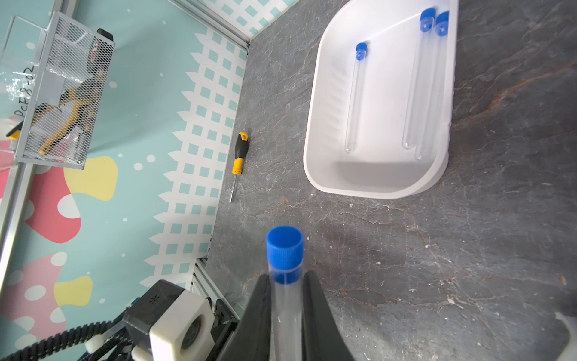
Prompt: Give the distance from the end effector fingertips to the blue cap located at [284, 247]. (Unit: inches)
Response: 1 inch

